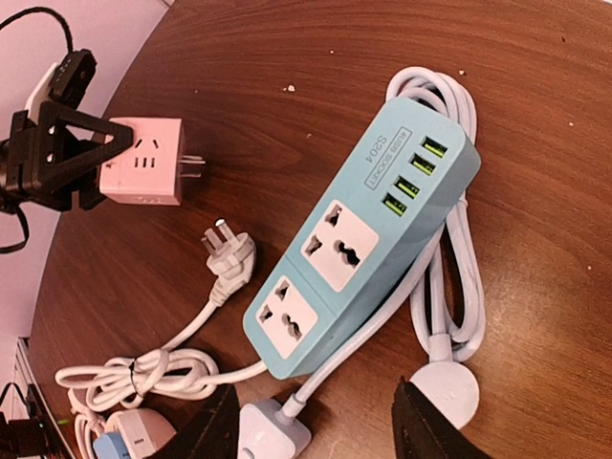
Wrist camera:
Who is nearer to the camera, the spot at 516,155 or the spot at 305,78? The spot at 516,155 is closer.
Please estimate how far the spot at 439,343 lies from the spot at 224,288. About 14.4 cm, straight-line.
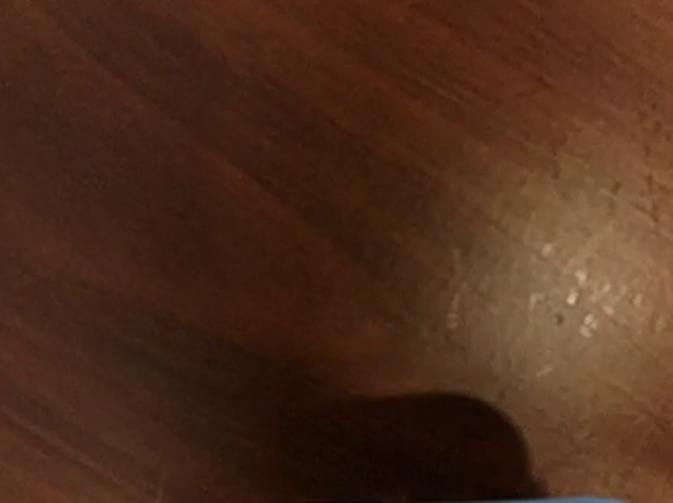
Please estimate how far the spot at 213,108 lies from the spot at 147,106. About 1.2 cm, straight-line.
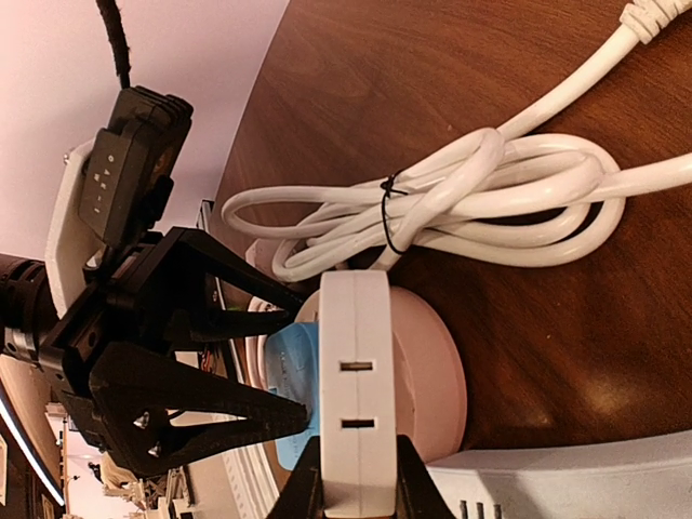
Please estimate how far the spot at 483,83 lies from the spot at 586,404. About 12.7 cm, straight-line.
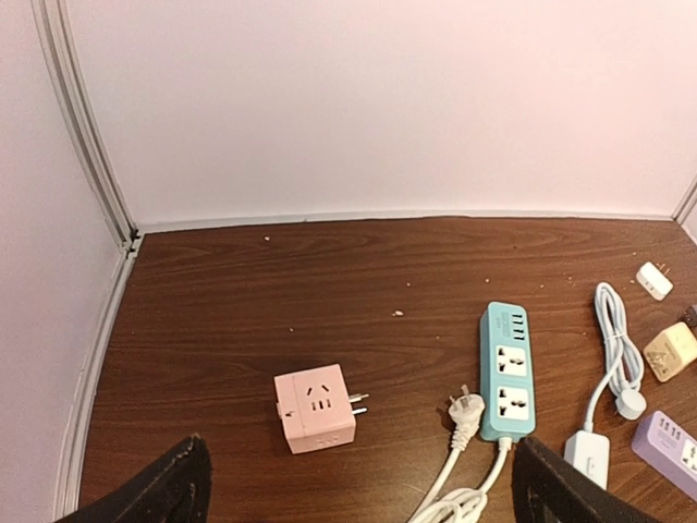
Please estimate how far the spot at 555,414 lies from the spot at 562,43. About 47.6 cm, straight-line.
